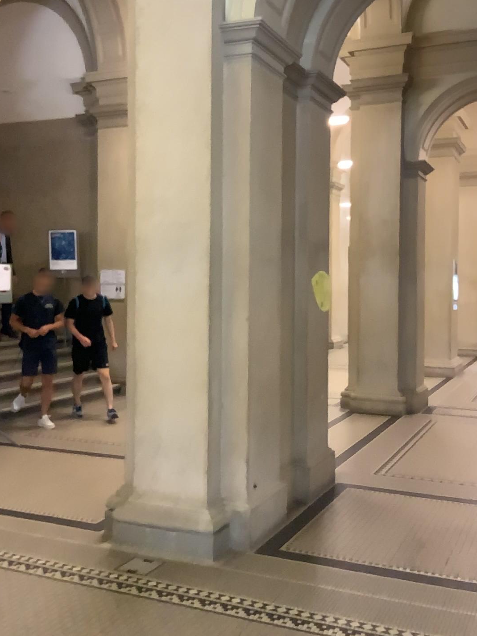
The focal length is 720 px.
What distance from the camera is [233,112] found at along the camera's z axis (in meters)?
4.46

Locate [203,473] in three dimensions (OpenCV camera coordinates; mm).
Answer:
(-214, 948, 4433)

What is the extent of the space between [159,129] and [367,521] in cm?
288

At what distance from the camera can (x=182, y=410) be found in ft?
14.4

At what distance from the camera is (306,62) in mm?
4758

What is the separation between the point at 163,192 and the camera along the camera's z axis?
14.4ft

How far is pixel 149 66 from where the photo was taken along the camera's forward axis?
14.5 ft

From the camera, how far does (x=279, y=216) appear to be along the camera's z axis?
4.78 meters

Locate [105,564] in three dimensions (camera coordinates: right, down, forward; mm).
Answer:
(-744, 1385, 4151)

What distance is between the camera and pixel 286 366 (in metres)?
4.87

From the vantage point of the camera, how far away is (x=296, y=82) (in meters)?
4.78

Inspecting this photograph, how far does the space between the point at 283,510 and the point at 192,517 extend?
0.72 meters

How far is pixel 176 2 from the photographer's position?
4310 mm

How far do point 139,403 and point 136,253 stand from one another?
0.95 meters

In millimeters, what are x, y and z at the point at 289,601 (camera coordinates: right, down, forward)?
(261, 1421, 3679)

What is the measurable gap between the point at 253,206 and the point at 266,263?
0.39m
